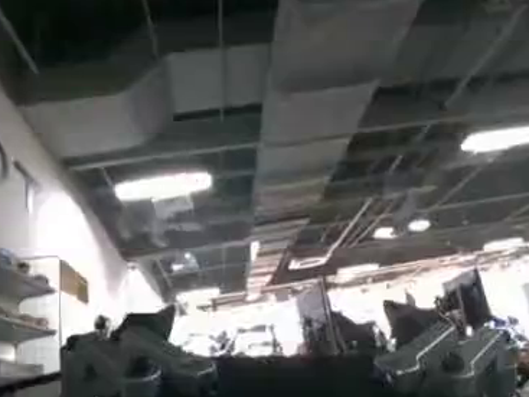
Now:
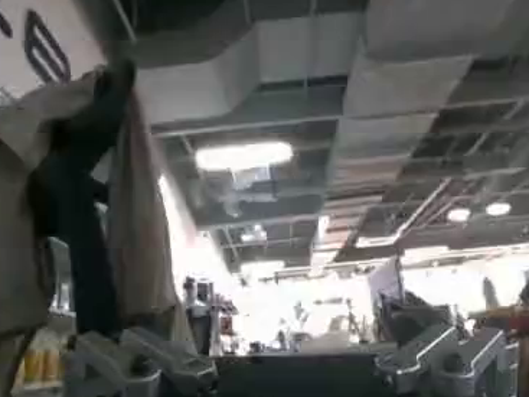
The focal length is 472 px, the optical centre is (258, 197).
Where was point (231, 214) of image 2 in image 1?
[158, 244]
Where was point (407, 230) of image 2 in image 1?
[337, 249]
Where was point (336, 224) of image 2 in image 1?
[267, 248]
